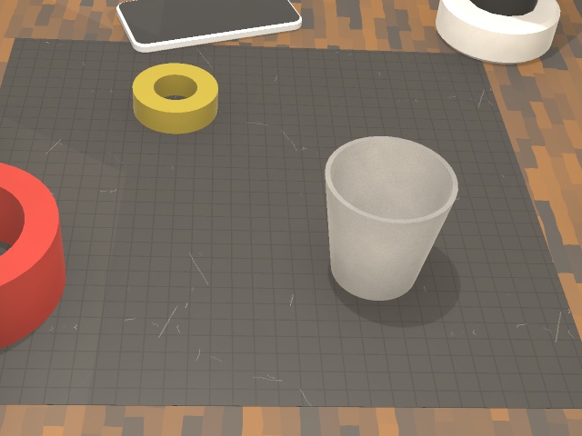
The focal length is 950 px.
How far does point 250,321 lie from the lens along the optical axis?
1.831 feet

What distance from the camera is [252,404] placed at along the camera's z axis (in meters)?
0.515

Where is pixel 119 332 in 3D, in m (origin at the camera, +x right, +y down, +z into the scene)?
(-0.099, 0.066, 0.544)

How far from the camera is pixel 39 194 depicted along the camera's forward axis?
55.3 centimetres

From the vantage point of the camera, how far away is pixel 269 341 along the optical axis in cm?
54.8

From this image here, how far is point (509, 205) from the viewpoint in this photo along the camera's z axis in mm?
653

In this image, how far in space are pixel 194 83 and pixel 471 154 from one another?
0.210 m

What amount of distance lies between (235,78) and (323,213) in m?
0.164

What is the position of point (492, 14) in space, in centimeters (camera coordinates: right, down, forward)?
(16.3, -16.5, 77.2)

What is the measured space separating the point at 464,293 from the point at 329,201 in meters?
0.112

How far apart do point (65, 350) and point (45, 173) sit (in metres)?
0.155

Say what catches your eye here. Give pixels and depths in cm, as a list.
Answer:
- phone (202, 21): 78.1 cm

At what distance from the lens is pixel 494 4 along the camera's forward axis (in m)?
0.768

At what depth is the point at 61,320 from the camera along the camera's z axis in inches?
21.54

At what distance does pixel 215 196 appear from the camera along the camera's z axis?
0.636 metres
